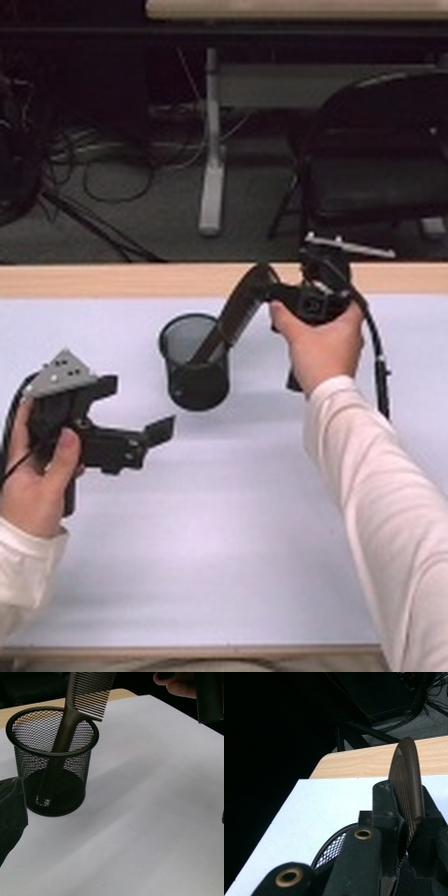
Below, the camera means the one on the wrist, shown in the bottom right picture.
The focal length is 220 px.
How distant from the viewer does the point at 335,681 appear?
136.8cm

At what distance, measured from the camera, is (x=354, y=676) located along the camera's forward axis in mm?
1404

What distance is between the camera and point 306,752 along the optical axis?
1.50 meters

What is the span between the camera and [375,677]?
1.38 meters

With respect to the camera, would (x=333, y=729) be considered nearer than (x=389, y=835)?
No

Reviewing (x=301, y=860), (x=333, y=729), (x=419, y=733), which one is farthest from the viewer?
(x=333, y=729)

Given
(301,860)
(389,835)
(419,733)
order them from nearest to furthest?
(389,835) → (301,860) → (419,733)

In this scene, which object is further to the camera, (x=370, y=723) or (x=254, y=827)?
(x=370, y=723)

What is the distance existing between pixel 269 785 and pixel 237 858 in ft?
1.30

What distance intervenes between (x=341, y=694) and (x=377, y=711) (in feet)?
1.03

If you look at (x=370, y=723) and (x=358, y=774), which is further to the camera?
(x=370, y=723)

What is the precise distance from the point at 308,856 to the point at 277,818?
0.17 metres

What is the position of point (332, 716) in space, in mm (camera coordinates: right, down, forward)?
(-17, -413, 1400)

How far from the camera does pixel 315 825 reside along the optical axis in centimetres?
40.7

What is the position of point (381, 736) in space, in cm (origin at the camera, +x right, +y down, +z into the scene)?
(29.1, -30.4, 139.5)

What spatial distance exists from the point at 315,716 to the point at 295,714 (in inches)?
6.25

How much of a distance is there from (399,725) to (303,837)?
1.33 m

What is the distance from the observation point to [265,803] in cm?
129.9

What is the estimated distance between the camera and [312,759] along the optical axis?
1.54 m

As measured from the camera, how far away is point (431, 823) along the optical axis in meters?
0.08

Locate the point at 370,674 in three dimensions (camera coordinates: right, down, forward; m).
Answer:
(0.215, -0.680, 1.371)

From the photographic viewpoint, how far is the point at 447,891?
0.07 m

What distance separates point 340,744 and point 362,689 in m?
0.39
